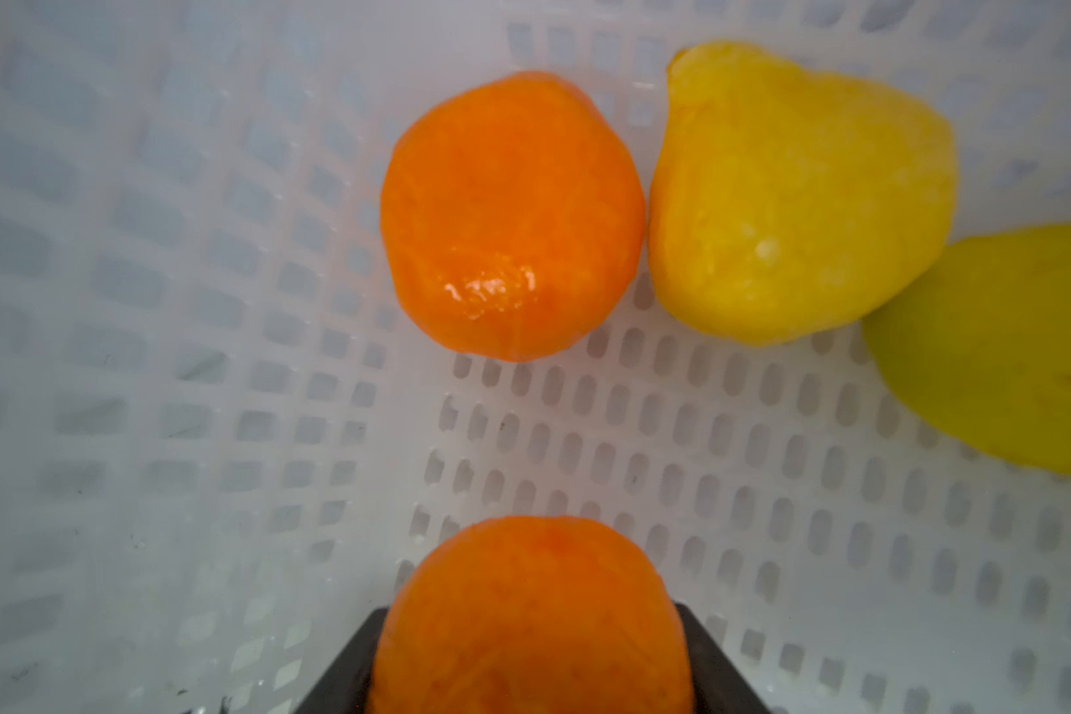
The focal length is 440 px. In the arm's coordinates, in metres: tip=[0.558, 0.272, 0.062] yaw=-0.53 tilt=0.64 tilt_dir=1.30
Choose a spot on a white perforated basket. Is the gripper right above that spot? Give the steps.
White perforated basket: pixel (110, 339)
Going straight down, the gripper lands at: (521, 628)
Gap right in the picture ≈ -0.059 m
Gap up in the picture ≈ 0.052 m
Picture right, in the arm's axes = (cos(yaw), sin(yaw)) = (cos(-0.53), sin(-0.53)) = (0.863, -0.506)
Picture up, in the arm's axes = (-sin(yaw), cos(yaw)) = (0.506, 0.863)
Move = gap right × picture right + gap up × picture up = -0.059 × (0.863, -0.506) + 0.052 × (0.506, 0.863) = (-0.025, 0.075) m
New position = tip + move = (0.558, 0.272) + (-0.025, 0.075) = (0.533, 0.347) m
Distance to move = √((-0.025)² + 0.075²) = 0.079 m
Lined up (within 0.02 m)? 0.079 ≥ 0.02, so no
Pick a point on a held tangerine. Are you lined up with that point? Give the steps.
Held tangerine: pixel (530, 662)
Going straight down, the gripper lands at: (521, 628)
Gap right in the picture ≈ 0.007 m
Gap up in the picture ≈ 0.006 m (measured parallel to the ground, though from here the point appears below the landing spot)
Picture right, in the arm's axes = (cos(yaw), sin(yaw)) = (cos(-0.53), sin(-0.53)) = (0.863, -0.506)
Picture up, in the arm's axes = (-sin(yaw), cos(yaw)) = (0.506, 0.863)
Move = gap right × picture right + gap up × picture up = 0.007 × (0.863, -0.506) + 0.006 × (0.506, 0.863) = (0.009, 0.002) m
New position = tip + move = (0.558, 0.272) + (0.009, 0.002) = (0.567, 0.274) m
Distance to move = √(0.009² + 0.002²) = 0.009 m
Lined up (within 0.02 m)? 0.009 < 0.02, so yes
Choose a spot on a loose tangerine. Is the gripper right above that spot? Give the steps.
Loose tangerine: pixel (511, 217)
Going straight down, the gripper lands at: (521, 628)
Gap right in the picture ≈ 0.003 m
Gap up in the picture ≈ 0.077 m
Picture right, in the arm's axes = (cos(yaw), sin(yaw)) = (cos(-0.53), sin(-0.53)) = (0.863, -0.506)
Picture up, in the arm's axes = (-sin(yaw), cos(yaw)) = (0.506, 0.863)
Move = gap right × picture right + gap up × picture up = 0.003 × (0.863, -0.506) + 0.077 × (0.506, 0.863) = (0.042, 0.065) m
New position = tip + move = (0.558, 0.272) + (0.042, 0.065) = (0.600, 0.337) m
Distance to move = √(0.042² + 0.065²) = 0.077 m
Lined up (within 0.02 m)? 0.077 ≥ 0.02, so no
